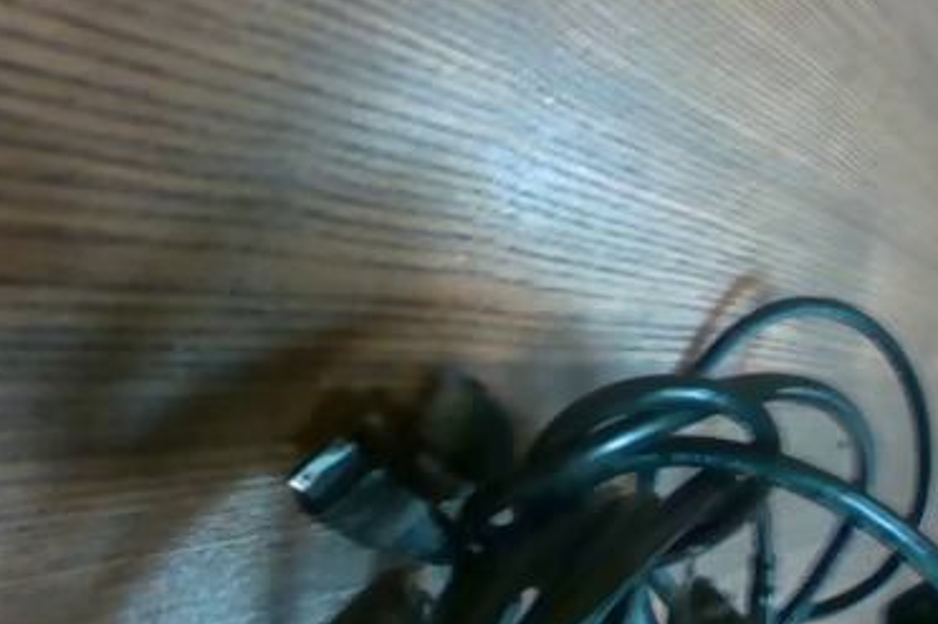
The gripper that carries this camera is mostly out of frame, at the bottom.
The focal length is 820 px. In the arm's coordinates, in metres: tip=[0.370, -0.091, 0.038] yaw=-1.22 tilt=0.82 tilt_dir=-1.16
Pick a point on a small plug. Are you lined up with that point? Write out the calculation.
Small plug: pixel (332, 486)
Spot straight below the gripper: (295, 437)
Offset right in the picture ≈ 0.003 m
Offset up in the picture ≈ -0.009 m
Picture right, in the arm's axes = (cos(yaw), sin(yaw)) = (cos(-1.22), sin(-1.22)) = (0.344, -0.939)
Picture up, in the arm's axes = (-sin(yaw), cos(yaw)) = (0.939, 0.344)
Move = offset right × picture right + offset up × picture up = 0.003 × (0.344, -0.939) + (-0.009) × (0.939, 0.344) = (-0.007, -0.006) m
New position = tip + move = (0.370, -0.091) + (-0.007, -0.006) = (0.363, -0.097) m
Distance to move = √((-0.007)² + (-0.006)²) = 0.009 m
Lined up (within 0.02 m)? 0.009 < 0.02, so yes
